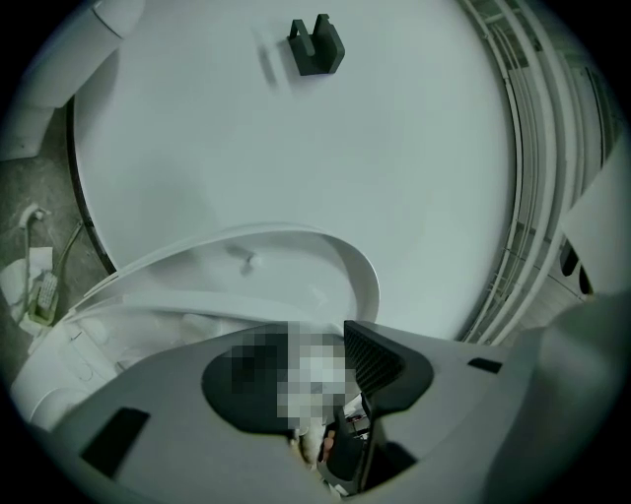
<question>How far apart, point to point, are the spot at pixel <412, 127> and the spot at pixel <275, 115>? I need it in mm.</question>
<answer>387</answer>
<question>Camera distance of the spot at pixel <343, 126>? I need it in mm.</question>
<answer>240</answer>
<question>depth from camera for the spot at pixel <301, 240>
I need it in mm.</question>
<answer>199</answer>
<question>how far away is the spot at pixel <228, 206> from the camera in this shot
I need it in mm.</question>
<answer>196</answer>
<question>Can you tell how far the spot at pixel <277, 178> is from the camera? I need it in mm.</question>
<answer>215</answer>
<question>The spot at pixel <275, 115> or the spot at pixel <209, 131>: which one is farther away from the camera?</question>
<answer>spot at pixel <275, 115></answer>
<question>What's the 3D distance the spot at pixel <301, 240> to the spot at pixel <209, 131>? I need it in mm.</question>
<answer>226</answer>
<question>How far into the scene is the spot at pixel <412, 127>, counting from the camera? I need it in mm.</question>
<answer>306</answer>
